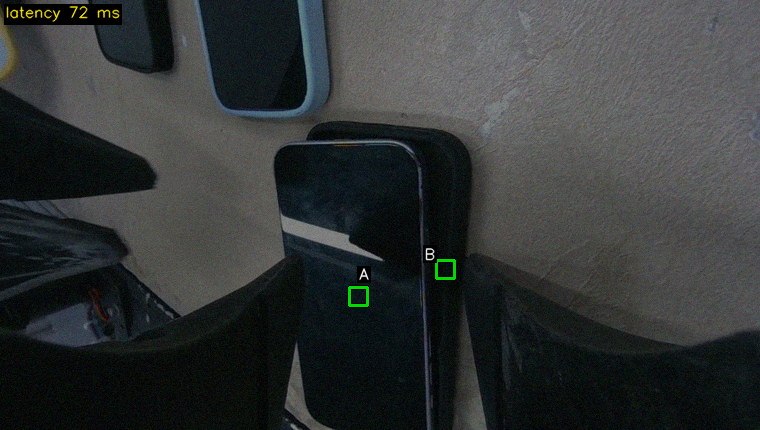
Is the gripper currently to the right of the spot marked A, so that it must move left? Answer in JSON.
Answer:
{"estimate": true}
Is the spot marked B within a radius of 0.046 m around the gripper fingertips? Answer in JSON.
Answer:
{"estimate": true}
